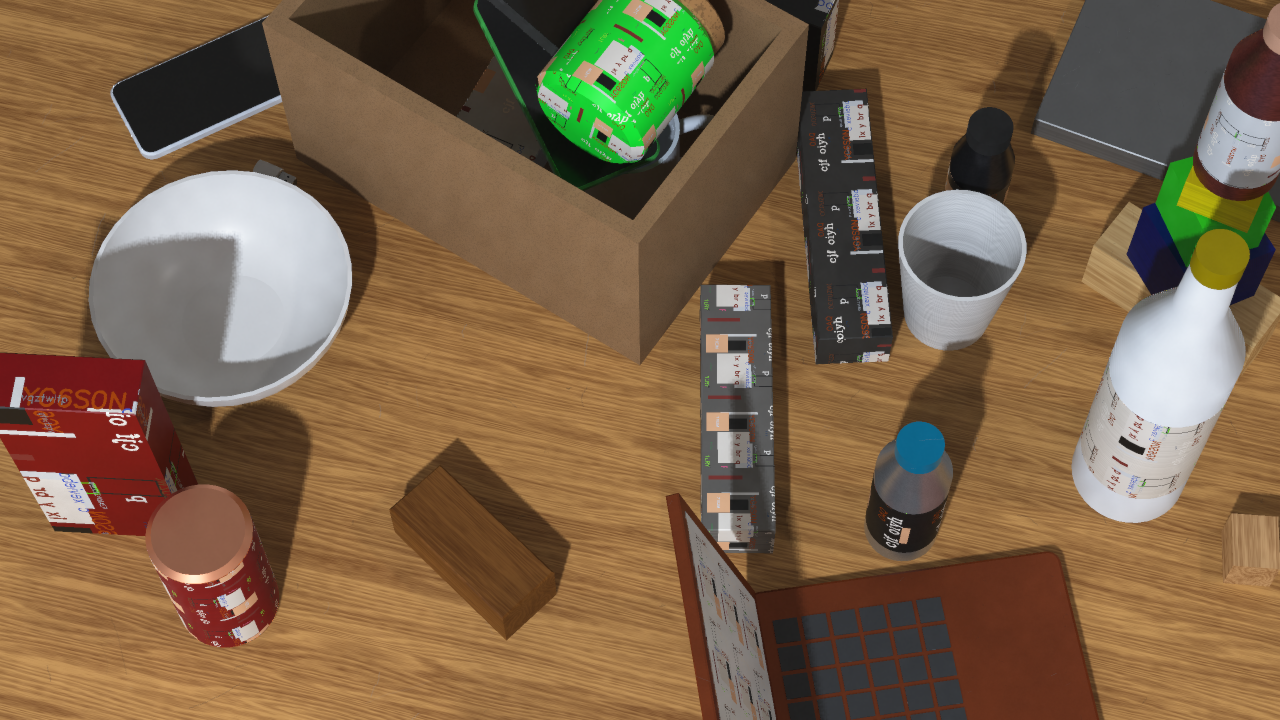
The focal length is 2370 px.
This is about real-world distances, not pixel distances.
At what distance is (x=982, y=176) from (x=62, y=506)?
0.646 m

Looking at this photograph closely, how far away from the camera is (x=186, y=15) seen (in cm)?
177.5

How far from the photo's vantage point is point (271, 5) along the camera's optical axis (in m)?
1.779

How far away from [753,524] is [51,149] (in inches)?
23.32

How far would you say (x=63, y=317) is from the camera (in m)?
1.661

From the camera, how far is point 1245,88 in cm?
137.9

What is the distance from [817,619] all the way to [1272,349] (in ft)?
1.250

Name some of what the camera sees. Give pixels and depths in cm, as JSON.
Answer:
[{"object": "block", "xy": [1250, 549], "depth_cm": 154.3}, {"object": "bottle", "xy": [908, 493], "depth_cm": 148.6}]

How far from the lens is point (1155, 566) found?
1.571 m

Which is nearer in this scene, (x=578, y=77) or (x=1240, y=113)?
(x=1240, y=113)

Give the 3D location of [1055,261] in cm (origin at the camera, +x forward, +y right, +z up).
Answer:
(167.6, 29.3, 7.0)

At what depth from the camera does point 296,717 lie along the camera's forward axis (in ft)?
5.014

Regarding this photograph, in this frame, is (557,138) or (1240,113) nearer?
(1240,113)

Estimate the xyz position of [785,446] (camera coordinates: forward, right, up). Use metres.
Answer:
(1.613, 0.099, -0.059)

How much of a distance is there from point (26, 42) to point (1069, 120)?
0.770 meters

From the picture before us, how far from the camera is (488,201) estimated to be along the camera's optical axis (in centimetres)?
157.5

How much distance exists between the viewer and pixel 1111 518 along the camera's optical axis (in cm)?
158.6
